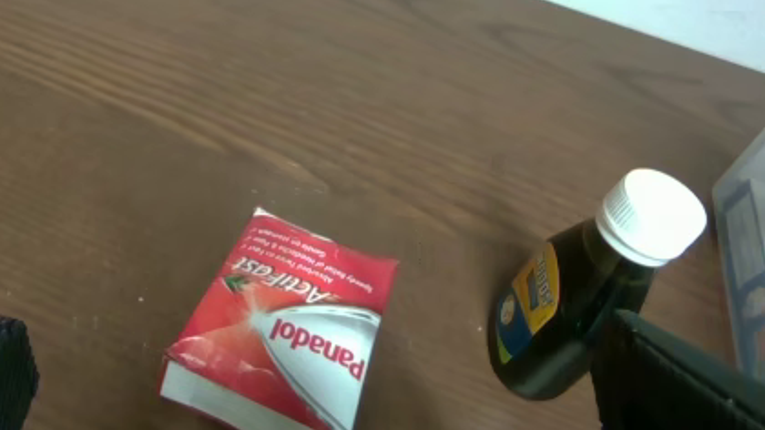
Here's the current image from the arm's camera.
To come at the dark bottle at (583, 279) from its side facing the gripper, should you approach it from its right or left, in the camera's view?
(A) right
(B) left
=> B
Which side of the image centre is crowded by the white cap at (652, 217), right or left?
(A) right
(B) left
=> A
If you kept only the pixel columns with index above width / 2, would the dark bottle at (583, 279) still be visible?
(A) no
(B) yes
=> B
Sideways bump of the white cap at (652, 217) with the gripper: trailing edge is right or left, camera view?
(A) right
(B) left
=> B
